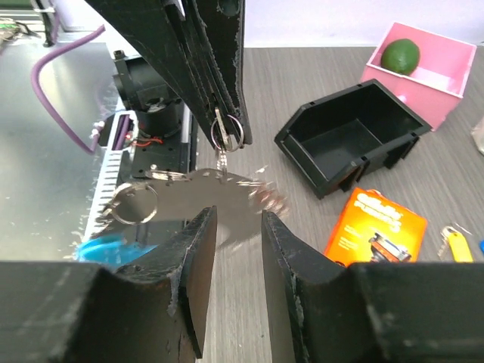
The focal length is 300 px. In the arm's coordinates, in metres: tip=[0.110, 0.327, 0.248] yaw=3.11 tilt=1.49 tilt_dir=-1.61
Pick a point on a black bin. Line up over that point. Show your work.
Black bin: at (355, 131)
Going straight down, the gripper lands at: (234, 313)
Error right in the image ≈ 0.197 m
Error up in the image ≈ 0.282 m
Image right, in the arm's axes = (cos(yaw), sin(yaw)) = (cos(3.11), sin(3.11)) = (-1.000, 0.032)
Image up, in the arm's axes = (-sin(yaw), cos(yaw)) = (-0.032, -1.000)
Move = error right × image right + error up × image up = 0.197 × (-1.000, 0.032) + 0.282 × (-0.032, -1.000) = (-0.206, -0.276) m
Target = tip + move = (0.110, 0.327) + (-0.206, -0.276) = (-0.096, 0.051) m
Length of the move = √((-0.206)² + (-0.276)²) = 0.344 m
Lined up before the move (within 0.02 m)? 0.344 ≥ 0.02, so no
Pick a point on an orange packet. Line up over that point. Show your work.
Orange packet: at (375, 230)
Going straight down, the gripper lands at: (234, 313)
Error right in the image ≈ 0.177 m
Error up in the image ≈ 0.096 m
Image right, in the arm's axes = (cos(yaw), sin(yaw)) = (cos(3.11), sin(3.11)) = (-1.000, 0.032)
Image up, in the arm's axes = (-sin(yaw), cos(yaw)) = (-0.032, -1.000)
Move = error right × image right + error up × image up = 0.177 × (-1.000, 0.032) + 0.096 × (-0.032, -1.000) = (-0.180, -0.090) m
Target = tip + move = (0.110, 0.327) + (-0.180, -0.090) = (-0.070, 0.237) m
Length of the move = √((-0.180)² + (-0.090)²) = 0.201 m
Lined up before the move (within 0.02 m)? 0.201 ≥ 0.02, so no
